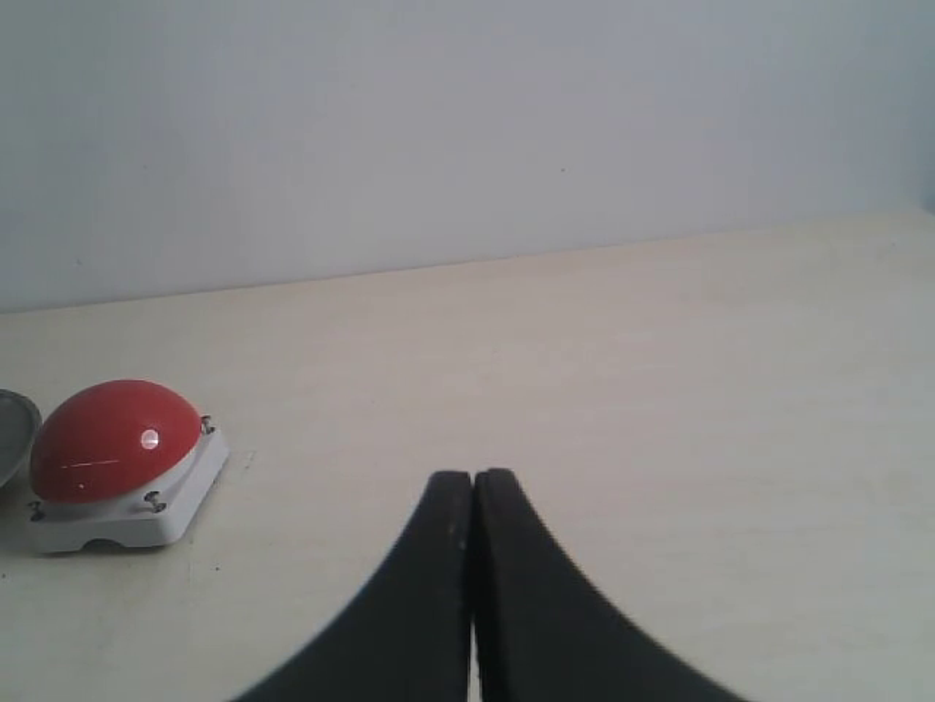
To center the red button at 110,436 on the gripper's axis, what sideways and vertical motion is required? 18.8 centimeters left, 11.8 centimeters down
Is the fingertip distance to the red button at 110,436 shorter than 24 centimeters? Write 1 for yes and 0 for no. 0
